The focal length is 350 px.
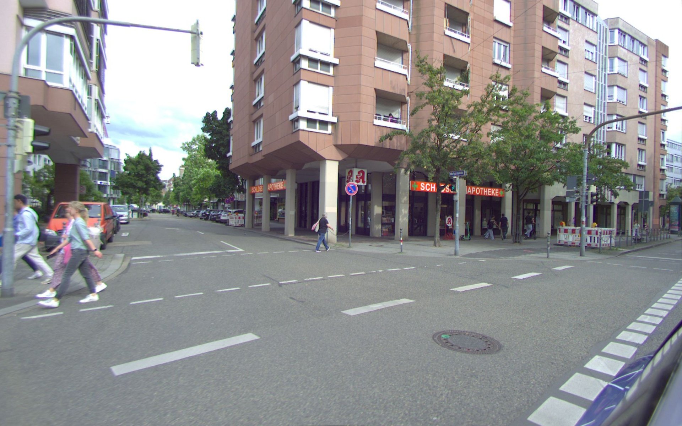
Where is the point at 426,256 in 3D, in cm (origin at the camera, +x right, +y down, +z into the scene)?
(345, 176, 1350)

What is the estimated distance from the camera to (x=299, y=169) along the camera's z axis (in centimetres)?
2789

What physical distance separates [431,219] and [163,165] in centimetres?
4294

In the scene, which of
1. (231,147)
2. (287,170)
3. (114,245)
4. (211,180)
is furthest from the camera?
(211,180)

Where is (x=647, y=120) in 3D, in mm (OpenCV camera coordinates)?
(32733, -8977, 37090)

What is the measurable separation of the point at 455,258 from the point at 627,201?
112 ft

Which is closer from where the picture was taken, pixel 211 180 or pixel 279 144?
pixel 279 144

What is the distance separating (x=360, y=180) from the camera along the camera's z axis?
20609 mm

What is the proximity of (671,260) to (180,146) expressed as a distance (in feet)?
194

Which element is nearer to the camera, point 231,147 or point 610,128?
point 231,147

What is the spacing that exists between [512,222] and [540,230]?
15.0 ft

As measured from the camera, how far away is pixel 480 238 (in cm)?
2366

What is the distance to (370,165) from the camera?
887 inches

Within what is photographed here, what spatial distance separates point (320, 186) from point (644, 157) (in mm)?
38149

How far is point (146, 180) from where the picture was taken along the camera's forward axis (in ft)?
175

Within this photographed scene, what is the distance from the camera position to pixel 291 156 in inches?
821

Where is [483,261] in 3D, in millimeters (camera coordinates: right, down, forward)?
(5216, 1786, 12468)

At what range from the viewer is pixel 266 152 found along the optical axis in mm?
22012

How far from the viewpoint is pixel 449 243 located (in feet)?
62.6

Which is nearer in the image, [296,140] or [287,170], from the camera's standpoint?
[296,140]

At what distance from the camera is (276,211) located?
4626cm

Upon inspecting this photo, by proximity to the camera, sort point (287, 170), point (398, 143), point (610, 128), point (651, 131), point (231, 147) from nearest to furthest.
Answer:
point (398, 143)
point (287, 170)
point (231, 147)
point (610, 128)
point (651, 131)

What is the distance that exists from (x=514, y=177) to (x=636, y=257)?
7.68 metres
